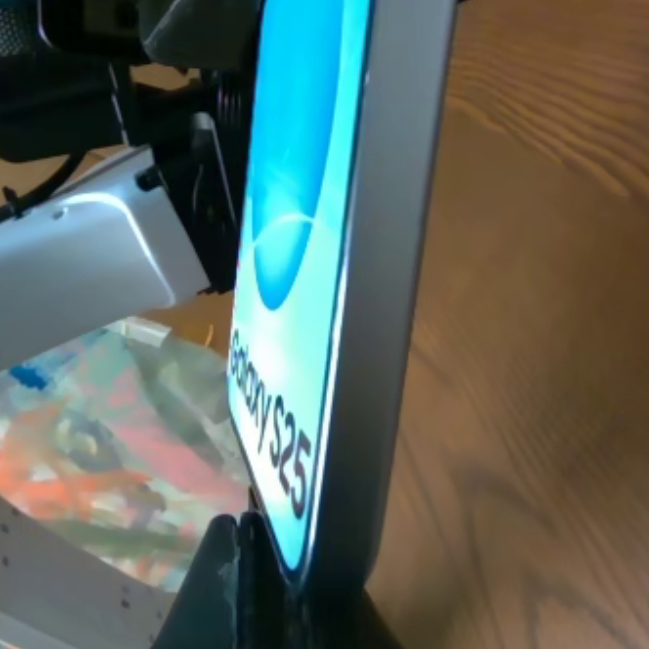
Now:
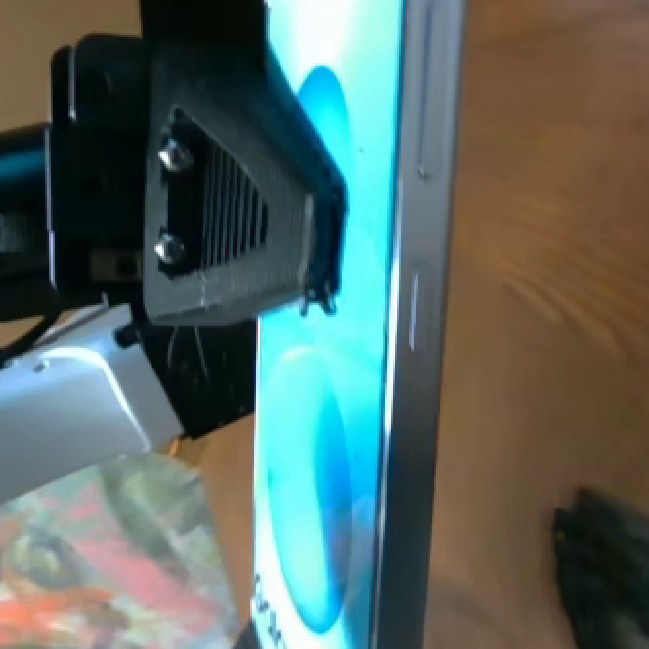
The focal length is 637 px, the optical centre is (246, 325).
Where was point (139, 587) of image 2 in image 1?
[176, 471]
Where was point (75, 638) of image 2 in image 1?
[115, 516]
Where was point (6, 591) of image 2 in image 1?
[49, 471]
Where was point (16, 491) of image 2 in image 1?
[43, 347]
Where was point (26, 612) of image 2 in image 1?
[68, 491]
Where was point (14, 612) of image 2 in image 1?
[57, 491]
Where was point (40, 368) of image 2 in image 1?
[59, 215]
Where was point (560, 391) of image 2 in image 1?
[620, 272]
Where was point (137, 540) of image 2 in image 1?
[173, 427]
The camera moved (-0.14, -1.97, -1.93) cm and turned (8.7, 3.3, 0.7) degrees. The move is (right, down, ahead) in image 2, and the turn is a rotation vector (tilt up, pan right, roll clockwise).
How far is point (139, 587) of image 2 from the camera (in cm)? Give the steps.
Same point in image 1: (176, 471)
Lens distortion: small
With the camera's turn undone = (176, 471) rotated by (-8.7, -3.3, -0.7) degrees = (137, 580)
Parallax in y = 580 - 587 = -7 px, too small to triangulate
Depth ≈ 105.6 cm
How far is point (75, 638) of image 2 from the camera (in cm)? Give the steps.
Same point in image 1: (115, 516)
Lens distortion: small
With the camera's turn undone = (115, 516) rotated by (-8.7, -3.3, -0.7) degrees = (70, 633)
Parallax in x = 70 - 75 = -5 px, too small to triangulate
Depth ≈ 106.8 cm
